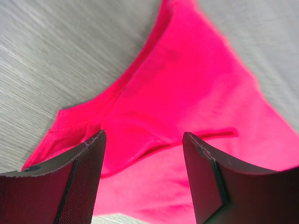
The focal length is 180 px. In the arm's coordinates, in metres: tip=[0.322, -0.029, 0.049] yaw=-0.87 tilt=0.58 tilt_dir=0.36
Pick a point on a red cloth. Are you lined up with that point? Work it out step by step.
Red cloth: at (187, 102)
Spot straight below the gripper: (139, 121)
Error right in the picture ≈ 0.049 m
Error up in the picture ≈ 0.015 m
Picture right, in the arm's axes = (cos(yaw), sin(yaw)) = (cos(-0.87), sin(-0.87)) = (0.645, -0.764)
Picture up, in the arm's axes = (-sin(yaw), cos(yaw)) = (0.764, 0.645)
Move = error right · picture right + error up · picture up = 0.049 · (0.645, -0.764) + 0.015 · (0.764, 0.645) = (0.043, -0.028) m
New position = tip + move = (0.322, -0.029) + (0.043, -0.028) = (0.365, -0.057) m
Length of the move = √(0.043² + (-0.028)²) = 0.051 m
Lined up (within 0.02 m)? 0.051 ≥ 0.02, so no
